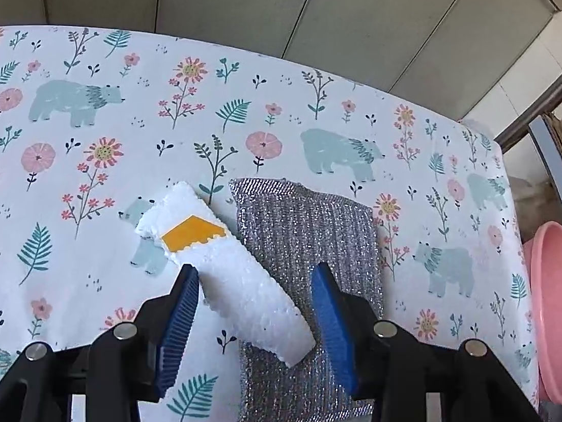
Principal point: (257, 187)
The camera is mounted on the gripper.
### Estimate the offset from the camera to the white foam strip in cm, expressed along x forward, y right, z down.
(12.6, -1.1, 3.4)

